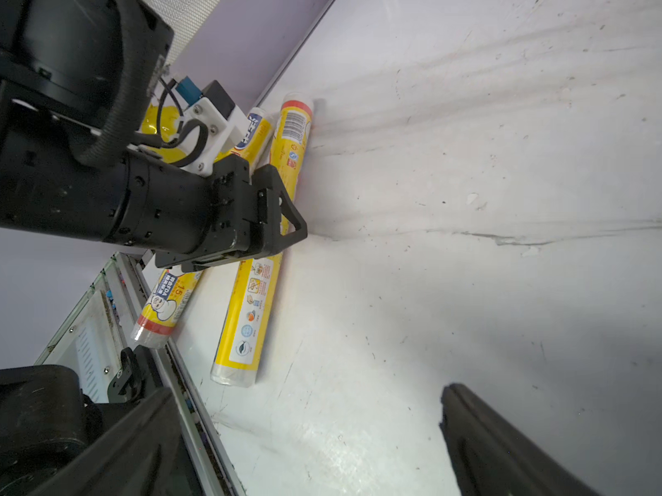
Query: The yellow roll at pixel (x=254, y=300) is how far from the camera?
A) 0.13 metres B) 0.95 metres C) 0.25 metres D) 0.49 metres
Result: C
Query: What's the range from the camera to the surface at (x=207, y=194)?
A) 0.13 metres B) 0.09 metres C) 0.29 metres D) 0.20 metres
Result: D
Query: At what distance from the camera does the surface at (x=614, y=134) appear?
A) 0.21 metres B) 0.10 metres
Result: A
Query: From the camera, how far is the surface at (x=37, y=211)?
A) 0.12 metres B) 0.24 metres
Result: A
